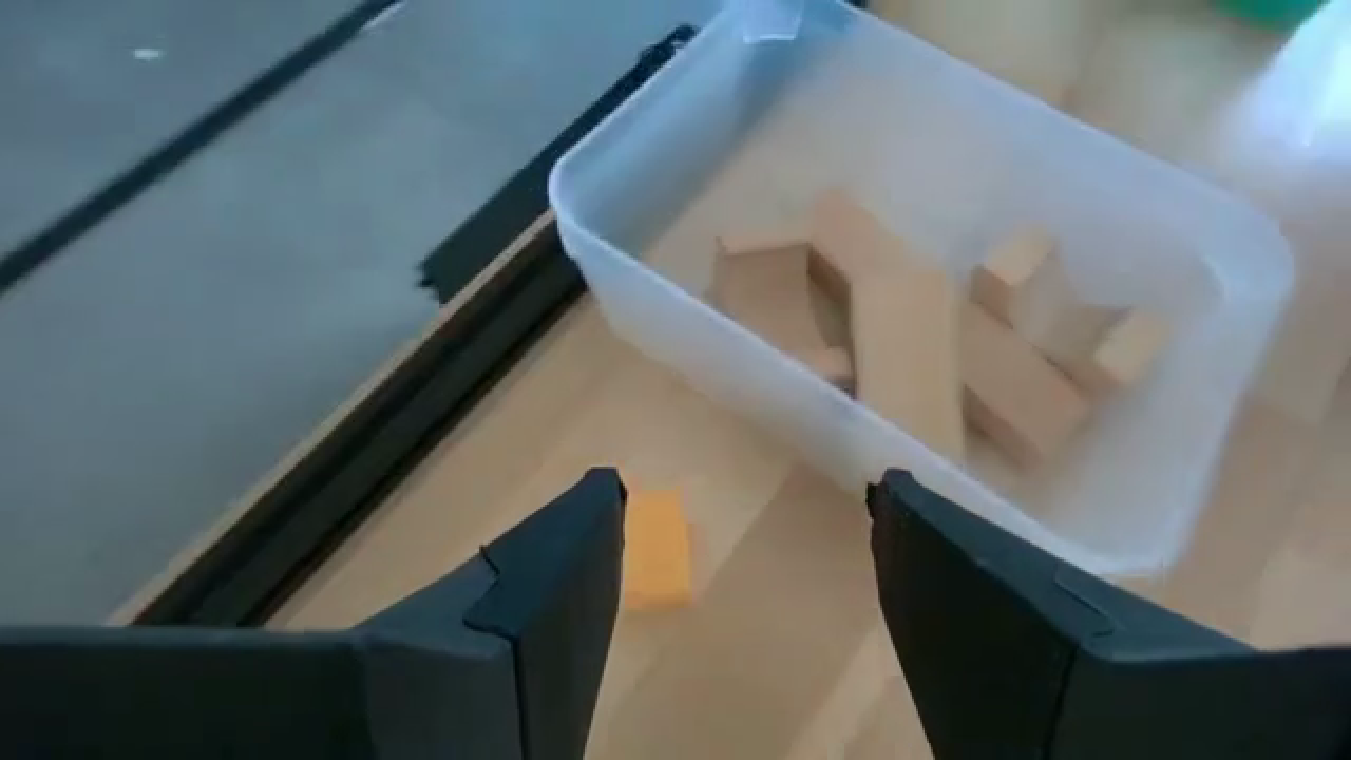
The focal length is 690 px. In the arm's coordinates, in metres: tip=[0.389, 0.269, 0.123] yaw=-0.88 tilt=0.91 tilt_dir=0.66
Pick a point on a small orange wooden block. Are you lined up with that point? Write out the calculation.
Small orange wooden block: pixel (659, 579)
Spot straight below the gripper: (707, 651)
Error right in the picture: about -0.014 m
Error up in the picture: about 0.016 m
Picture right, in the arm's axes = (cos(yaw), sin(yaw)) = (cos(-0.88), sin(-0.88)) = (0.637, -0.771)
Picture up, in the arm's axes = (-sin(yaw), cos(yaw)) = (0.771, 0.637)
Move = error right * picture right + error up * picture up = -0.014 * (0.637, -0.771) + 0.016 * (0.771, 0.637) = (0.003, 0.021) m
New position = tip + move = (0.389, 0.269) + (0.003, 0.021) = (0.392, 0.290) m
Length of the move = sqrt(0.003^2 + 0.021^2) = 0.021 m
Lined up (within 0.02 m)? 0.021 >= 0.02, so no
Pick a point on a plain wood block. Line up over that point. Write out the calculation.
Plain wood block: pixel (1024, 402)
Spot straight below the gripper: (707, 651)
Error right in the picture: about 0.107 m
Error up in the picture: about 0.075 m
Picture right, in the arm's axes = (cos(yaw), sin(yaw)) = (cos(-0.88), sin(-0.88)) = (0.637, -0.771)
Picture up, in the arm's axes = (-sin(yaw), cos(yaw)) = (0.771, 0.637)
Move = error right * picture right + error up * picture up = 0.107 * (0.637, -0.771) + 0.075 * (0.771, 0.637) = (0.126, -0.035) m
New position = tip + move = (0.389, 0.269) + (0.126, -0.035) = (0.515, 0.234) m
Length of the move = sqrt(0.126^2 + (-0.035)^2) = 0.131 m
Lined up already (within 0.02 m)? 0.131 >= 0.02, so no
